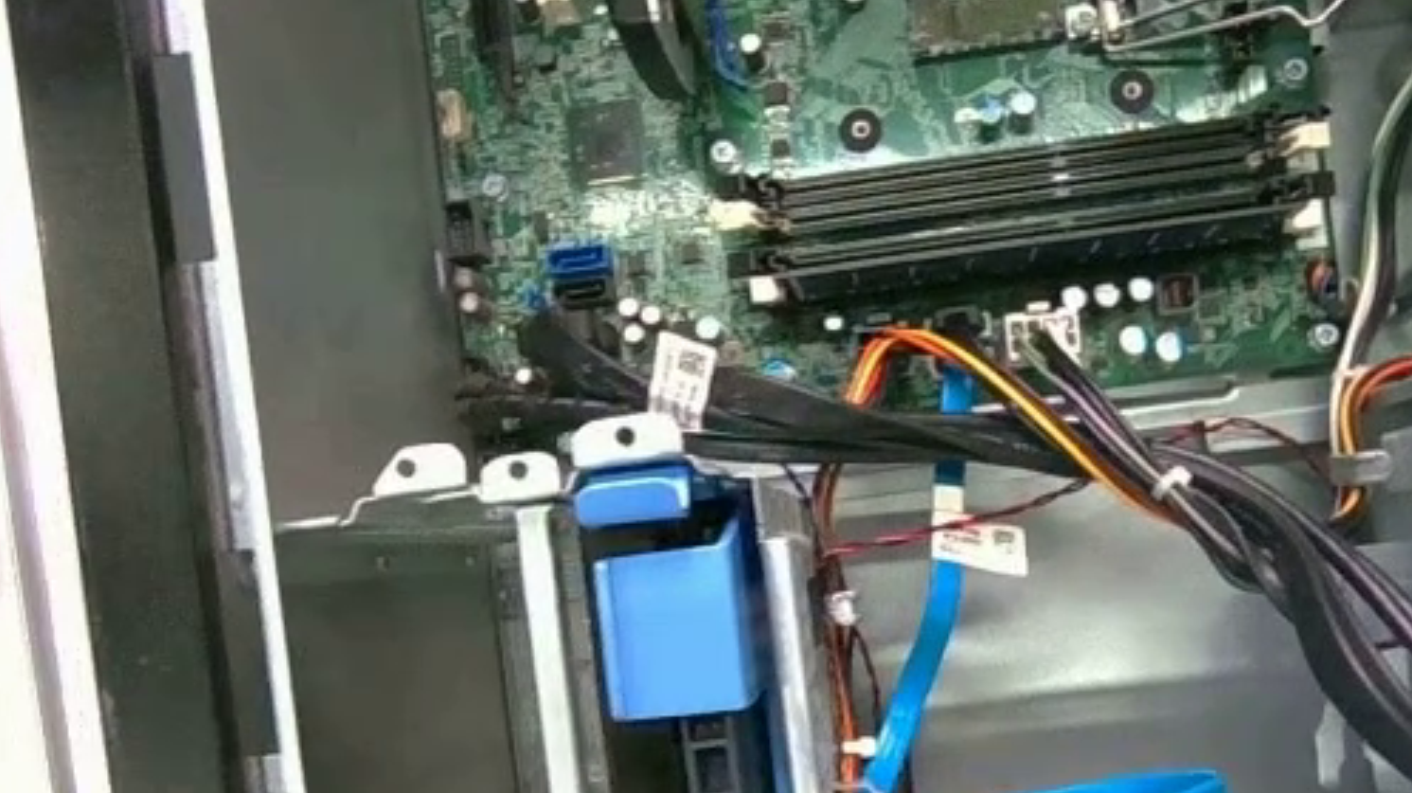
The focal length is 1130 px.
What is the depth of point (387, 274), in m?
0.268
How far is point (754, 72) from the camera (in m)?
0.312
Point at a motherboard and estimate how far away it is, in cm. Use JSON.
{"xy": [768, 117], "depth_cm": 31.4}
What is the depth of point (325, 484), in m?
0.214
